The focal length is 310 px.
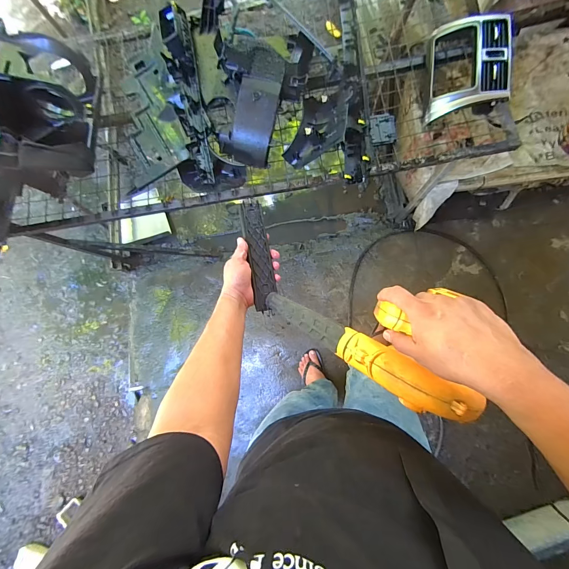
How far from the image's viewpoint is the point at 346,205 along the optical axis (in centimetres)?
241.5

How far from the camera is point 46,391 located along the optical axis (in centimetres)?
173.5

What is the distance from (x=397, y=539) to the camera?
9.58 inches

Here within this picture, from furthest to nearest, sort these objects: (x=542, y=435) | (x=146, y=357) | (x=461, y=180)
1. (x=146, y=357)
2. (x=461, y=180)
3. (x=542, y=435)

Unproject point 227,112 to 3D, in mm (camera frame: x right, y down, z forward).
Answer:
(-166, -501, 901)

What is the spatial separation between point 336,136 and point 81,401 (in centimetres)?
186.4

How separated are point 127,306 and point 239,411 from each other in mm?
823

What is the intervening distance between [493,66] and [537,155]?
501 mm

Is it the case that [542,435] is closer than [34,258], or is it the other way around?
[542,435]

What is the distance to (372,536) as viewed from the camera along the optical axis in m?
0.240

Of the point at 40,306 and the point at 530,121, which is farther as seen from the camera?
the point at 40,306

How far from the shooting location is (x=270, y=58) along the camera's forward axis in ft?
2.741

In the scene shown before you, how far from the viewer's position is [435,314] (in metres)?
0.325

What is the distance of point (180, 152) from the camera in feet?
2.883

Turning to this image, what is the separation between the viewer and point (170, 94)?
0.892 metres

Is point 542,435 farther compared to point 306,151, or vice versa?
point 306,151

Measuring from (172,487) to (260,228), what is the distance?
47.8cm

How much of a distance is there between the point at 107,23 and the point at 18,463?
252.1cm

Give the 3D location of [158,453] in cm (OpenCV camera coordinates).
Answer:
(-12.9, 17.3, 31.7)

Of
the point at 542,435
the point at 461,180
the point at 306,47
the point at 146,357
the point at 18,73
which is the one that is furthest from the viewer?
the point at 146,357

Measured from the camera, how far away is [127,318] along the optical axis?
5.659 feet

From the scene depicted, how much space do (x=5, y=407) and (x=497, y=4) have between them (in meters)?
3.025

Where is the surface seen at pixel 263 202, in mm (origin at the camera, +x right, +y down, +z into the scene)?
(-114, -441, 1660)
